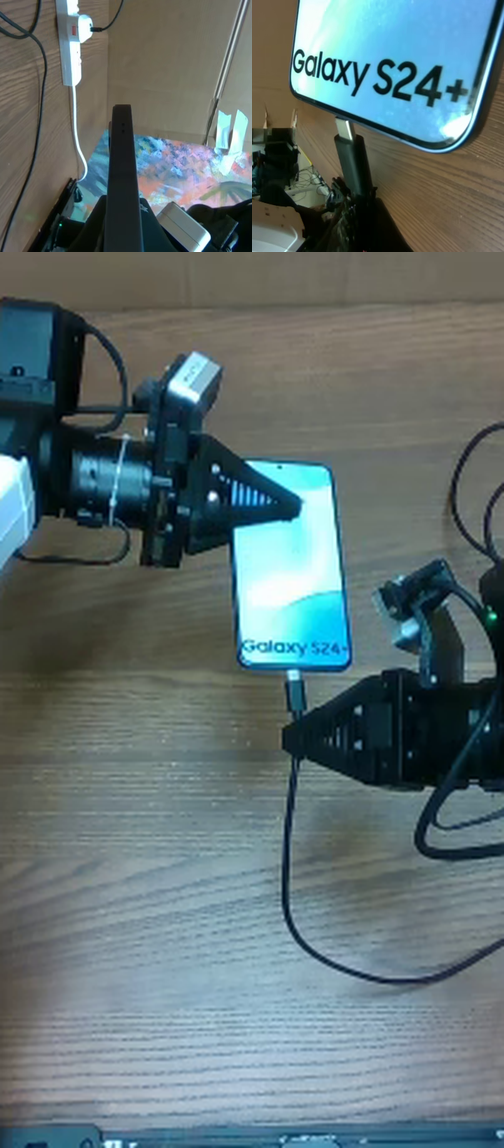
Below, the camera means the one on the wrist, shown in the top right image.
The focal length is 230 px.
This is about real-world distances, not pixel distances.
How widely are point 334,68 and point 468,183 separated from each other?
264 mm

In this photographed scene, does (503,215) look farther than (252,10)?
No

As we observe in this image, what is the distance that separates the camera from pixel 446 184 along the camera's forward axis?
31.1 cm

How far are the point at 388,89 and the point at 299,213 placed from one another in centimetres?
36.3

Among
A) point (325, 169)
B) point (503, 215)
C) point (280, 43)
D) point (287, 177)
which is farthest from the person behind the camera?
point (287, 177)

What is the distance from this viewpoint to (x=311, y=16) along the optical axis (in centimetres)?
7.9

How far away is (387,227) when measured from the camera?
66 mm

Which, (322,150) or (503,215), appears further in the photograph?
(322,150)

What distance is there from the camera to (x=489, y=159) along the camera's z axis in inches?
10.41

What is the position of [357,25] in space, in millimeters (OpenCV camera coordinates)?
(-6, -29, 65)

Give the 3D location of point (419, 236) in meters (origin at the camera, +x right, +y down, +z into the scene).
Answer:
(0.063, 0.171, 0.354)

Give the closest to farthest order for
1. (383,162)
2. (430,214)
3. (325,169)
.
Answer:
(430,214)
(383,162)
(325,169)

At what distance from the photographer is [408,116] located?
0.06 meters

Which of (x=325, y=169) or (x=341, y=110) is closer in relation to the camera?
(x=341, y=110)

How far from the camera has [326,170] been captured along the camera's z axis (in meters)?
0.64

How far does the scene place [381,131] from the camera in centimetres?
6.0

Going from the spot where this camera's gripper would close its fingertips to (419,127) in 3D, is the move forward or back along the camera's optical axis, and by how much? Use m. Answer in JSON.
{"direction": "back", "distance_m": 0.042}

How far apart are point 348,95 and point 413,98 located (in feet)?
0.07

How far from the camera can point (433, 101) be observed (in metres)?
0.05

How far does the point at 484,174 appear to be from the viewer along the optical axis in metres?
0.27

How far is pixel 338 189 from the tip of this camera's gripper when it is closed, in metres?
0.46

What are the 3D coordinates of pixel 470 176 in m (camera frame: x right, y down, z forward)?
(0.114, 0.062, 0.284)

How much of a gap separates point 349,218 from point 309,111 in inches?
28.38

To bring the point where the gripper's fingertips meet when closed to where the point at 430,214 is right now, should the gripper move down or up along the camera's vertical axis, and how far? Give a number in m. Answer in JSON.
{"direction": "down", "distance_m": 0.095}

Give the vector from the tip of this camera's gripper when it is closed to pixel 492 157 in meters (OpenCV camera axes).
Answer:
(0.134, 0.002, 0.167)

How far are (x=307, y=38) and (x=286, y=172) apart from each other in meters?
3.49

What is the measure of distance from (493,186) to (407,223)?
16.7 cm
